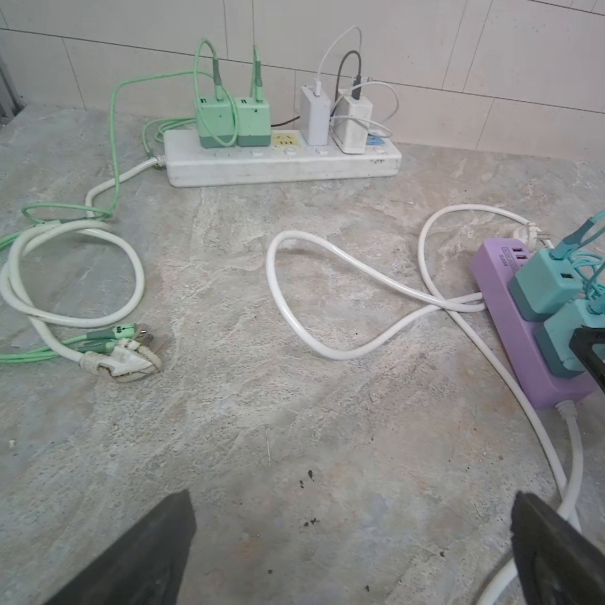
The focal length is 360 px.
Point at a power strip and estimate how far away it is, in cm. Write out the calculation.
Location: (287, 161)
Opposite edges: (165, 158), (401, 158)
Size in the image = 401 - 165 = 236 px
True size: about 29.6 cm
Depth = focal length * true size / size in the image = 360 * 29.6 / 236 = 45.2 cm
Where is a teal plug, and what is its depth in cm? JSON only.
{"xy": [547, 283], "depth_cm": 29.1}
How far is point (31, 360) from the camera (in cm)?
25.6
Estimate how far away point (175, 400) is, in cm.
25.8
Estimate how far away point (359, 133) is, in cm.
45.7
